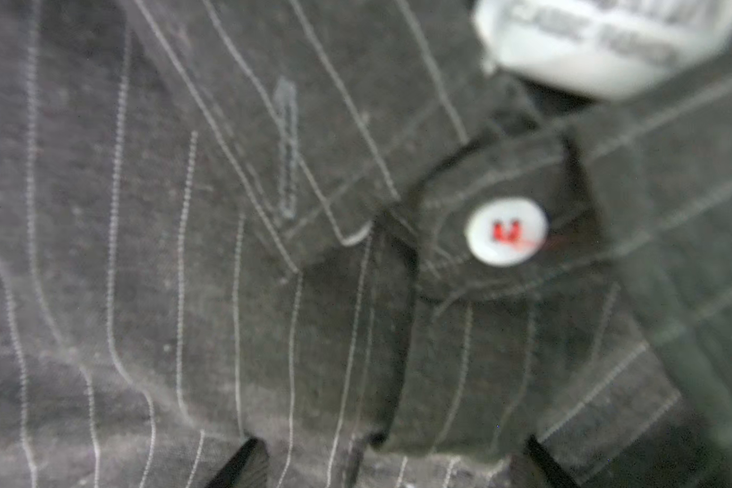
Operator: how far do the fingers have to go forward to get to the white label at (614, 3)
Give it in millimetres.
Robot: around 6 mm
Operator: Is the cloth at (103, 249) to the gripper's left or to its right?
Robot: left
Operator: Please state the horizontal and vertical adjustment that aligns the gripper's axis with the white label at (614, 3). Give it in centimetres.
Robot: right 3.8 cm, up 9.5 cm
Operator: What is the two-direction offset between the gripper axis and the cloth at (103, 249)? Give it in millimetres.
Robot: left 65 mm, up 49 mm
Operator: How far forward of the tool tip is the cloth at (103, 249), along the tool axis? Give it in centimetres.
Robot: around 1.5 cm
